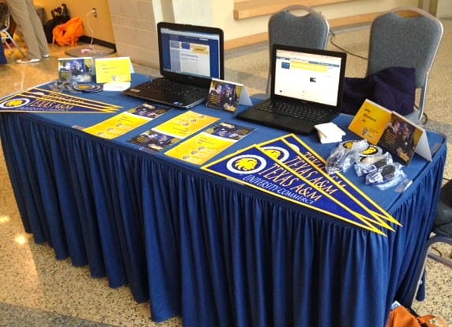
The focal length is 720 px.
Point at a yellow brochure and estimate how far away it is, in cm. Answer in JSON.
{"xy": [209, 142], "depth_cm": 250.7}
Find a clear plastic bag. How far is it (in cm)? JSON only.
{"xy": [345, 156], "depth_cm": 229.7}
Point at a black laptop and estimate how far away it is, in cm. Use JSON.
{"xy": [301, 89], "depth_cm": 267.0}
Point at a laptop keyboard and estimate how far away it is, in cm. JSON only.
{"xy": [295, 110], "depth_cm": 264.9}
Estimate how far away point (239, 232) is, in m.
2.31
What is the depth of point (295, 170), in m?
2.30
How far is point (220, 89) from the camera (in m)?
2.77
